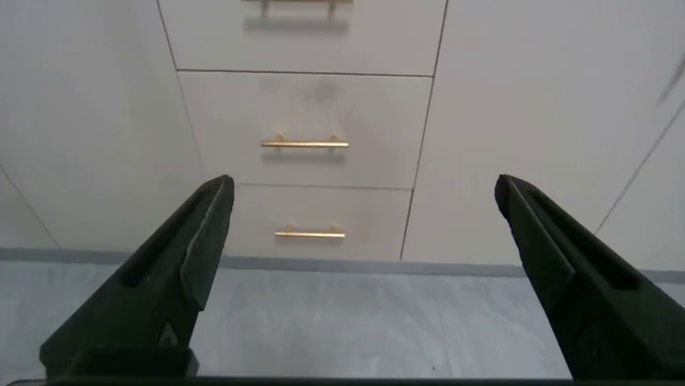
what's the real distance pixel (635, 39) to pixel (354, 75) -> 45.2 cm
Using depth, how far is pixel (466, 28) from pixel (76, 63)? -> 63.5 cm
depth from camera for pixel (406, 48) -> 56.3 cm
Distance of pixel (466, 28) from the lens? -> 54.6 cm
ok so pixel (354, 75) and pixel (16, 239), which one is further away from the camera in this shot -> pixel (16, 239)
